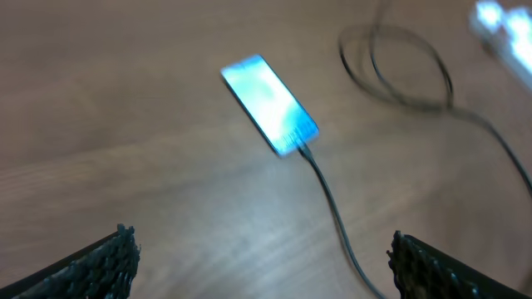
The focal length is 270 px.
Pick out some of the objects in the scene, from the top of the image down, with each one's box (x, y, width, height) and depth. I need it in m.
- black cable: [299, 0, 233, 299]; 0.446 m
- smartphone: [221, 55, 98, 102]; 0.388 m

